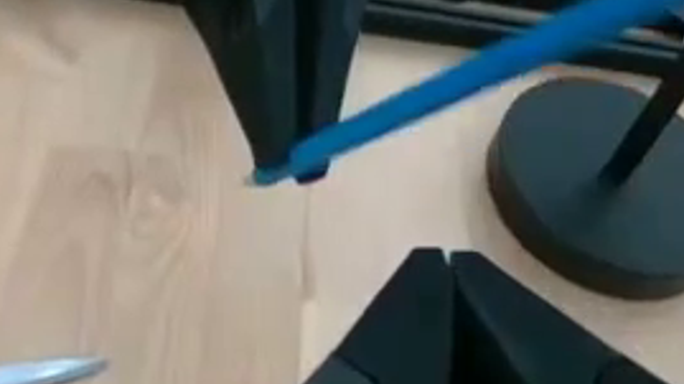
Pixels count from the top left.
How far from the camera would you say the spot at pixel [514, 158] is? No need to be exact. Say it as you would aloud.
Forty-seven centimetres
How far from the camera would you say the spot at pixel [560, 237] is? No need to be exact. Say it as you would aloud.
Forty-four centimetres
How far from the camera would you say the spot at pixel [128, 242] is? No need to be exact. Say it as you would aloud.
Forty-two centimetres
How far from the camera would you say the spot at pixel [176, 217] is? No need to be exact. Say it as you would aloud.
Forty-three centimetres
